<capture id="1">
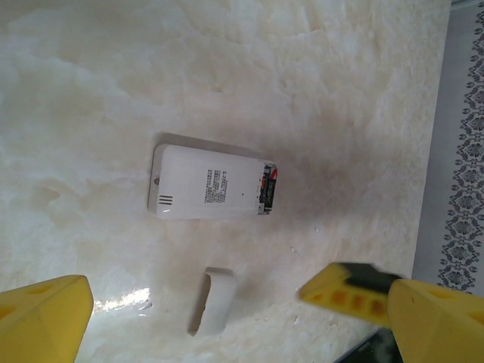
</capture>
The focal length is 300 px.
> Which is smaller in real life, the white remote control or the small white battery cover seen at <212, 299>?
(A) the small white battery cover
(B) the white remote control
A
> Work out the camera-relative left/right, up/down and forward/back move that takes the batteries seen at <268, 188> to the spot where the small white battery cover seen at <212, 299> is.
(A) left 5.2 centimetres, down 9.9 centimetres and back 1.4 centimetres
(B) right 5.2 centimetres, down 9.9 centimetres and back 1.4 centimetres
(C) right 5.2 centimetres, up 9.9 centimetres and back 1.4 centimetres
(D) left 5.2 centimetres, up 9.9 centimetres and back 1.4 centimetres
A
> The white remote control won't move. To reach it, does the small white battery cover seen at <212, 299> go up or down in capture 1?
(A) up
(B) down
A
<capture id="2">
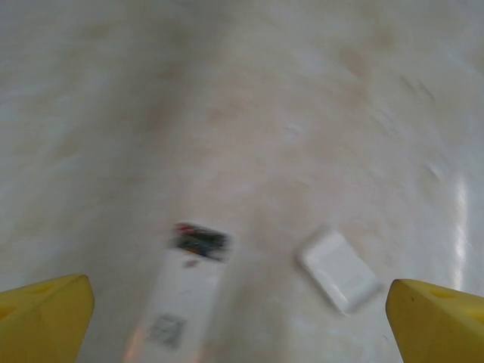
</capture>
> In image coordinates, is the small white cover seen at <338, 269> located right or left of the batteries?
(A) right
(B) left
A
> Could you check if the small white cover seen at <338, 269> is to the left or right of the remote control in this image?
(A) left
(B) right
B
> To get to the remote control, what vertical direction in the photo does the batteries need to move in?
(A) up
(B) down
B
